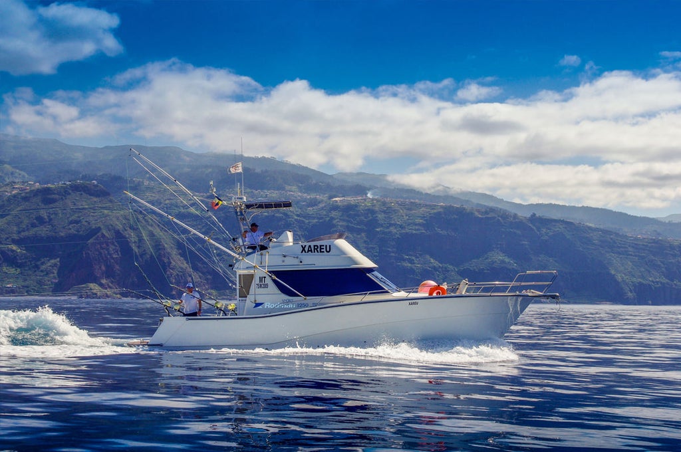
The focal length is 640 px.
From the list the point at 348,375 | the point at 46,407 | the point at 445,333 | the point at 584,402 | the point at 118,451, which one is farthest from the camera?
the point at 445,333

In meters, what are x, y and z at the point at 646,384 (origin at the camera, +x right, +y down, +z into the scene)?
(8.24, 4.28, 17.28)

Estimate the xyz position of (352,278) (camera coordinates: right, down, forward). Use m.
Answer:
(0.43, 1.94, 23.88)

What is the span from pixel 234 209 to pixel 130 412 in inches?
631

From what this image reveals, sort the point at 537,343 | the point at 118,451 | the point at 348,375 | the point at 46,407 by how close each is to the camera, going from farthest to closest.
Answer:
the point at 537,343, the point at 348,375, the point at 46,407, the point at 118,451

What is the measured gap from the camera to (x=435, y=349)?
21594 millimetres

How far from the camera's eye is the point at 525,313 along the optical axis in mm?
74125

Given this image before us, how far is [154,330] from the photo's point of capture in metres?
36.6

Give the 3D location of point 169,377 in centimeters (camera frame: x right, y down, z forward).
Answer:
(-435, 385, 1630)

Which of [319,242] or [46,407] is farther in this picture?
[319,242]

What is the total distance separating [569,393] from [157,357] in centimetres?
1280

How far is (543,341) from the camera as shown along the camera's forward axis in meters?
32.5

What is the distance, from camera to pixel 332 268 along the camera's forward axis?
24016 millimetres

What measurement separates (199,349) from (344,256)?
21.0 feet

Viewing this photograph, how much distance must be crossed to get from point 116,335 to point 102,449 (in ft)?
78.2

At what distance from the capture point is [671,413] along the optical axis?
13.0m

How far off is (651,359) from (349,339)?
1165 cm

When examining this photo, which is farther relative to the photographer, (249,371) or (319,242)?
(319,242)

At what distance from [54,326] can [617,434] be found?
2144 centimetres

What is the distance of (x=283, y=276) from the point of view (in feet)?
80.3

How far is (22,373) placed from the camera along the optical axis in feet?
52.4

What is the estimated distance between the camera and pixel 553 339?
33.8 m

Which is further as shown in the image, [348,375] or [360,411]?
[348,375]
